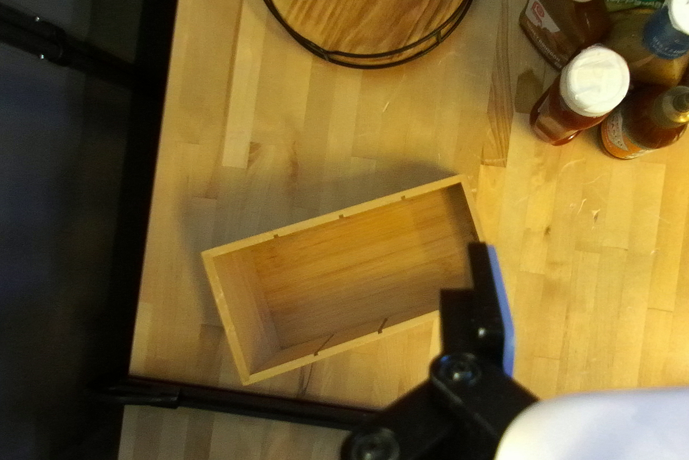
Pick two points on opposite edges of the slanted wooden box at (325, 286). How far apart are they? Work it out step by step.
Actual size: about 26.8 cm
Edge pixels: (221, 319), (479, 238)
Apparent size = sqrt((479 - 221)^2 + (319 - 238)^2) = 270 px
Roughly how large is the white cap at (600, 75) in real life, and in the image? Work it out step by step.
Actual size: about 5.8 cm
Edge pixels: (570, 107), (620, 56)
Apparent size = sqrt((620 - 570)^2 + (107 - 56)^2) = 71 px
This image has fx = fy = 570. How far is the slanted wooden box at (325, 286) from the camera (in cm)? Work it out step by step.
Distance from the camera = focal length * actual size / apparent size = 570 * 26.8 / 270 = 56.6 cm
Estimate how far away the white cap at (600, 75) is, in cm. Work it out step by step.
Distance from the camera = focal length * actual size / apparent size = 570 * 5.8 / 71 = 46.6 cm
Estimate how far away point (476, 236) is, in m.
0.569
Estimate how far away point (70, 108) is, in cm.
70.2
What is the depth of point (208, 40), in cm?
62.7
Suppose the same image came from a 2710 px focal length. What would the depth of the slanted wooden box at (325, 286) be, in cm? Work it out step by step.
Distance from the camera = focal length * actual size / apparent size = 2710 * 26.8 / 270 = 269.0 cm
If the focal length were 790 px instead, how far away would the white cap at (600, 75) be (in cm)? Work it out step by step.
Distance from the camera = focal length * actual size / apparent size = 790 * 5.8 / 71 = 64.5 cm
